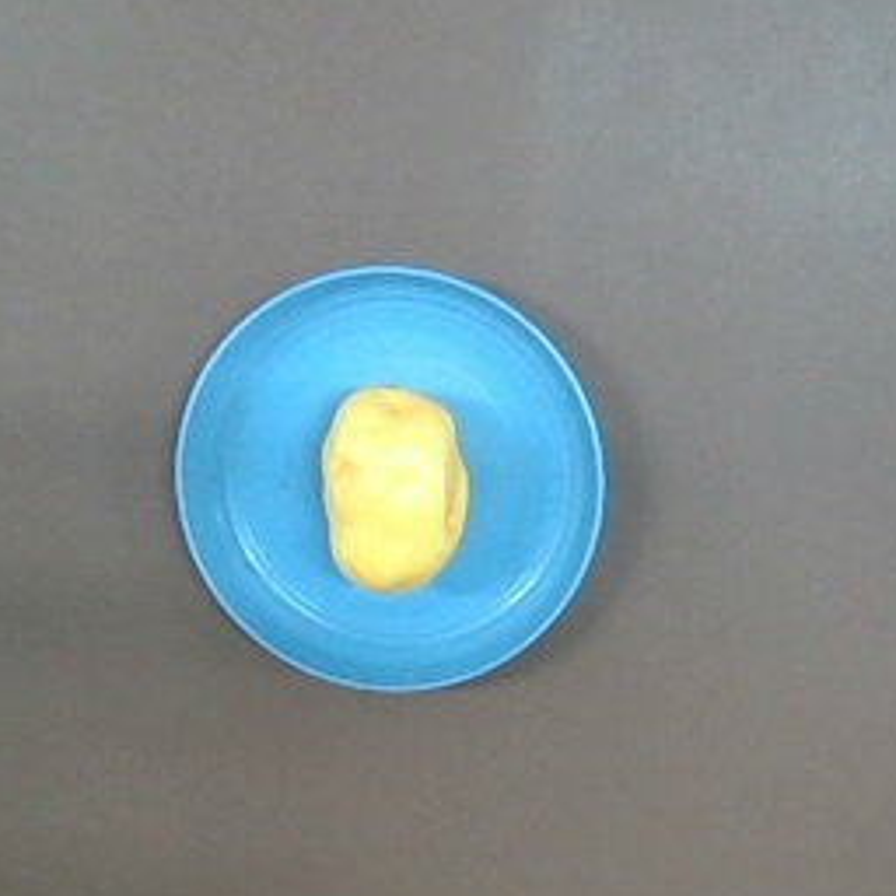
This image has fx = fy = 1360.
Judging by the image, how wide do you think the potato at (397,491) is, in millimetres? 63 mm
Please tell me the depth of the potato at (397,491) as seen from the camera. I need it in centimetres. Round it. 59 cm
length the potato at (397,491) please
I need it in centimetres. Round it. 9 cm
